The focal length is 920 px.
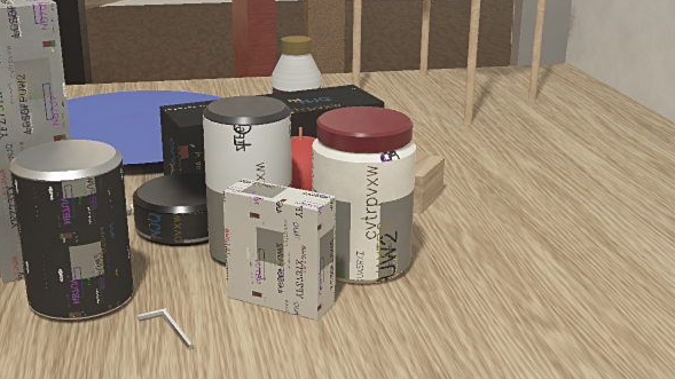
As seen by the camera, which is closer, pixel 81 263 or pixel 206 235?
pixel 81 263

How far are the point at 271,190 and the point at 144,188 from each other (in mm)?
177

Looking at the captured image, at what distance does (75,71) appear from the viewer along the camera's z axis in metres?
2.312

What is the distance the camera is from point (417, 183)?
801 mm

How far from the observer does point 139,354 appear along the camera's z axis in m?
0.589

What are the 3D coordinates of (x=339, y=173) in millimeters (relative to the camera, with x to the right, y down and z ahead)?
(2, -11, 651)

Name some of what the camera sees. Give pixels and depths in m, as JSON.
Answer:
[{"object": "can", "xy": [172, 210], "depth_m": 0.728}, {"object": "hex key", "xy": [171, 323], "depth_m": 0.620}, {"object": "jar", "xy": [368, 189], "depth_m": 0.651}, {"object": "box", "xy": [280, 247], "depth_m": 0.625}]

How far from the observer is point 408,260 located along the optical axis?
27.45 inches

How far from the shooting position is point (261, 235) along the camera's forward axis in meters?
0.629

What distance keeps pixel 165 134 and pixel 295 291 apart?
27.6 centimetres

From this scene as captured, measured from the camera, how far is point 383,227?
665mm

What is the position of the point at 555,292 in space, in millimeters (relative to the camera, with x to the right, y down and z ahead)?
(160, 76, 676)

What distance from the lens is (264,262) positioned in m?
0.636

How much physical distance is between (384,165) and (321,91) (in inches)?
10.69

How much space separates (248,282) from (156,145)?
357 mm

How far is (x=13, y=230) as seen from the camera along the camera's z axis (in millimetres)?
669

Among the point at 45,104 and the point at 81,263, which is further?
the point at 45,104
